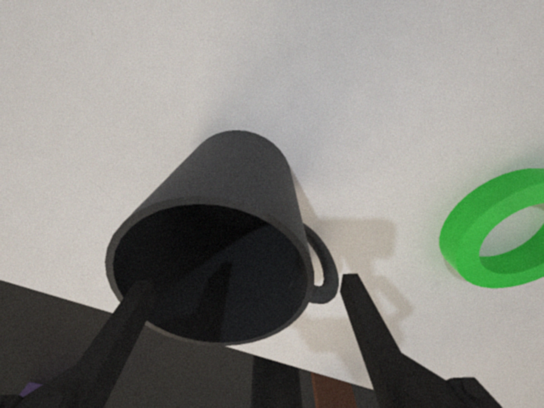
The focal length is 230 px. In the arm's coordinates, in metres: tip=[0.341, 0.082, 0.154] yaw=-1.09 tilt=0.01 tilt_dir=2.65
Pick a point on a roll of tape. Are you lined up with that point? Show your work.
Roll of tape: pixel (482, 218)
Where the gripper would land: (257, 184)
Error right in the picture ≈ 0.179 m
Error up in the picture ≈ -0.026 m
Picture right, in the arm's axes = (cos(yaw), sin(yaw)) = (cos(-1.09), sin(-1.09)) = (0.462, -0.887)
Picture up, in the arm's axes = (-sin(yaw), cos(yaw)) = (0.887, 0.462)
Move = error right × picture right + error up × picture up = 0.179 × (0.462, -0.887) + (-0.026) × (0.887, 0.462) = (0.060, -0.171) m
Goal = tip + move = (0.341, 0.082) + (0.060, -0.171) = (0.401, -0.089) m
Length of the move = √(0.060² + (-0.171)²) = 0.181 m
Lined up (within 0.02 m)? 0.181 ≥ 0.02, so no
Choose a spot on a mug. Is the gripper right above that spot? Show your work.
Mug: pixel (222, 248)
Where the gripper would land: (257, 184)
Error right in the picture ≈ -0.029 m
Error up in the picture ≈ -0.038 m
Picture right, in the arm's axes = (cos(yaw), sin(yaw)) = (cos(-1.09), sin(-1.09)) = (0.462, -0.887)
Picture up, in the arm's axes = (-sin(yaw), cos(yaw)) = (0.887, 0.462)
Move = error right × picture right + error up × picture up = -0.029 × (0.462, -0.887) + (-0.038) × (0.887, 0.462) = (-0.047, 0.008) m
Goal = tip + move = (0.341, 0.082) + (-0.047, 0.008) = (0.294, 0.090) m
Length of the move = √((-0.047)² + 0.008²) = 0.048 m
Lined up (within 0.02 m)? 0.048 ≥ 0.02, so no
